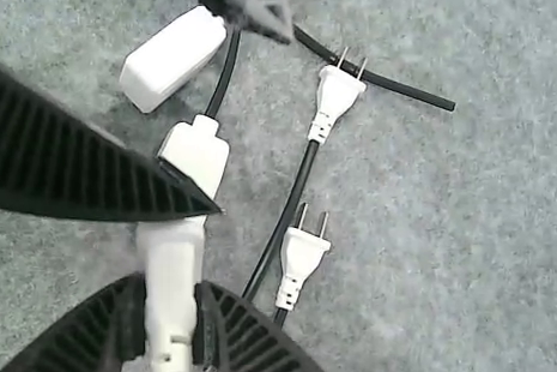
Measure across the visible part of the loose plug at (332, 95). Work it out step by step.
Physical span ≈ 2.0 cm
Edge pixels: (318, 85), (349, 109)
Apparent span = √((349 - 318)² + (109 - 85)²) = 39 px
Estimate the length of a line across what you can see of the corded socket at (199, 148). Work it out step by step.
Physical span ≈ 2.9 cm
Edge pixels: (172, 127), (224, 168)
Apparent span = √((224 - 172)² + (168 - 127)²) = 66 px
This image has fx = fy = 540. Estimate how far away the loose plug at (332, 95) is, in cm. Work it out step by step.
Depth = focal length · physical span / apparent span = 540 · 2.0 / 39 = 27.7 cm
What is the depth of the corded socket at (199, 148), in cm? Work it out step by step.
Depth = focal length · physical span / apparent span = 540 · 2.9 / 66 = 23.7 cm
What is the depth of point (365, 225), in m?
0.285
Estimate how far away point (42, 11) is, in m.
0.247
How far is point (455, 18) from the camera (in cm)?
31.8
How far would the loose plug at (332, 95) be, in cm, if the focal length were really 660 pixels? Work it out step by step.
Depth = focal length · physical span / apparent span = 660 · 2.0 / 39 = 33.8 cm
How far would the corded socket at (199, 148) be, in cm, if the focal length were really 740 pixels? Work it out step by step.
Depth = focal length · physical span / apparent span = 740 · 2.9 / 66 = 32.5 cm
